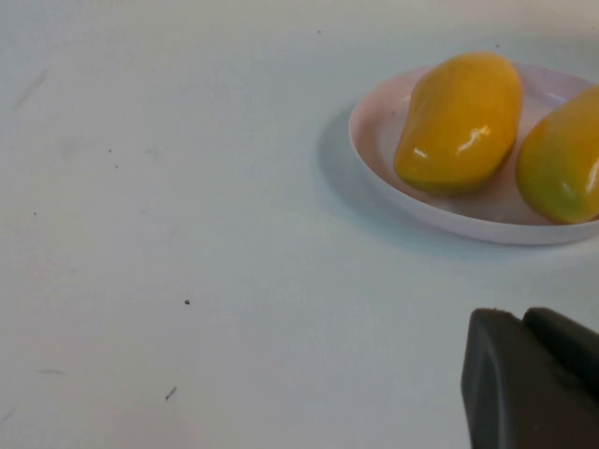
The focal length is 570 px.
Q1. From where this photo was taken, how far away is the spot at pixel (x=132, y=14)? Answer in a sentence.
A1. The spot at pixel (x=132, y=14) sits about 0.564 meters away.

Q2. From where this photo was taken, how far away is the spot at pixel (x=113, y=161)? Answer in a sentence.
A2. The spot at pixel (x=113, y=161) sits about 0.380 meters away.

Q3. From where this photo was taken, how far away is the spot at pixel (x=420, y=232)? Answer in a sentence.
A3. The spot at pixel (x=420, y=232) sits about 0.318 meters away.

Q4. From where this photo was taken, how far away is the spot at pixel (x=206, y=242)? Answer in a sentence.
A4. The spot at pixel (x=206, y=242) sits about 0.318 meters away.

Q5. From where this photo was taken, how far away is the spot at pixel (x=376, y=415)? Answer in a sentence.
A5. The spot at pixel (x=376, y=415) sits about 0.237 meters away.

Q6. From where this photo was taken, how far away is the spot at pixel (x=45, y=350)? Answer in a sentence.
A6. The spot at pixel (x=45, y=350) sits about 0.268 meters away.

